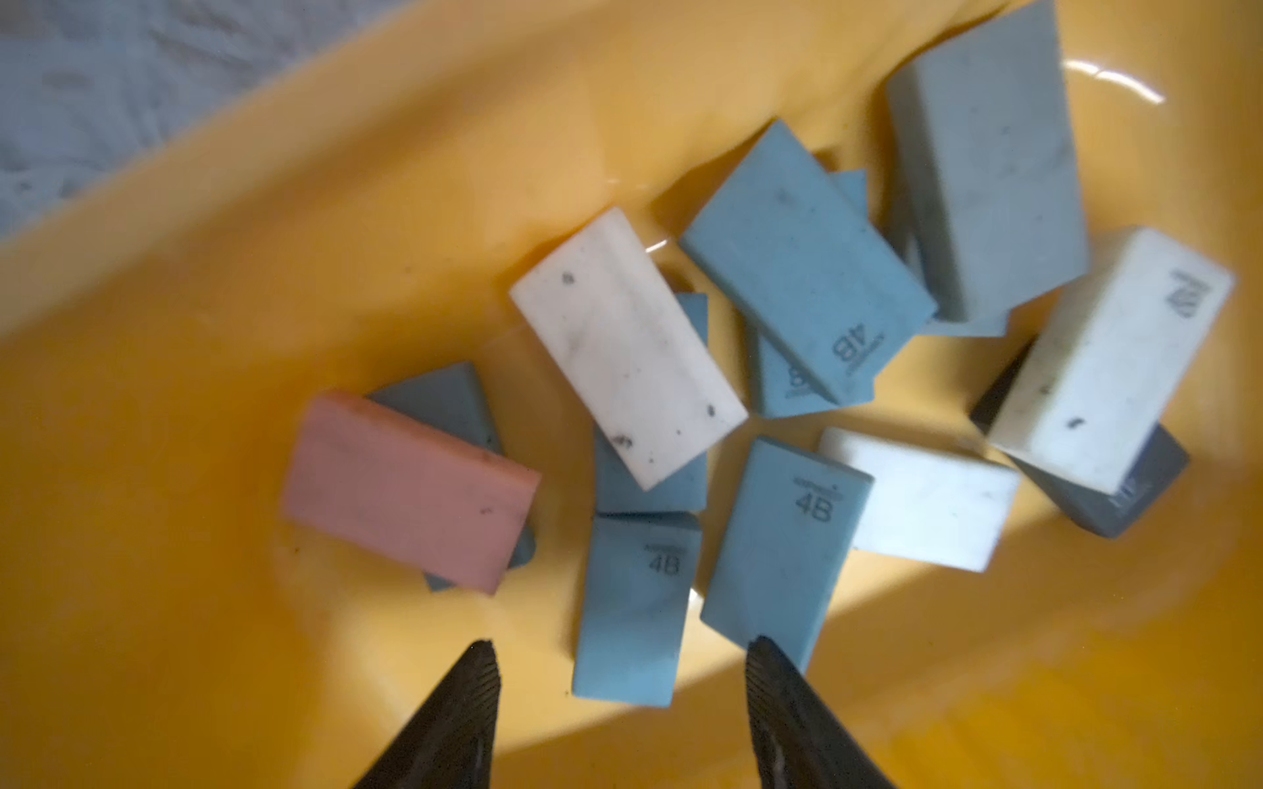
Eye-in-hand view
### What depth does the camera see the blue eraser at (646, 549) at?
Around 9.8 cm.

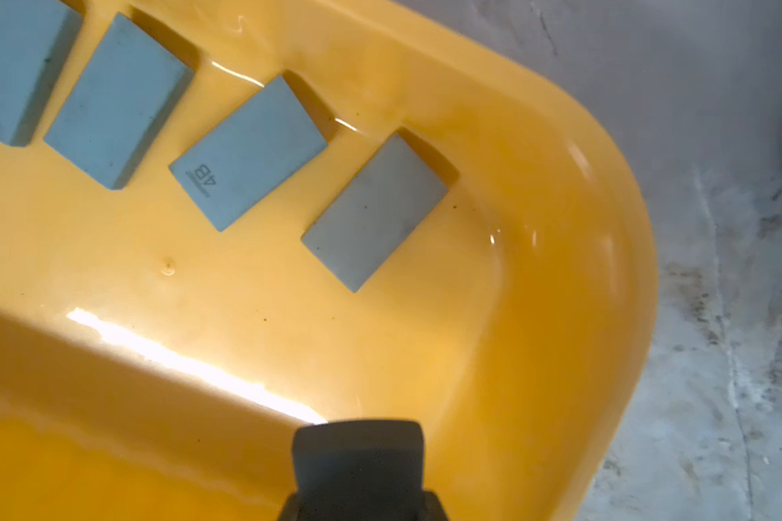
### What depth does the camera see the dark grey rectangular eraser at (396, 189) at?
Around 14.3 cm.

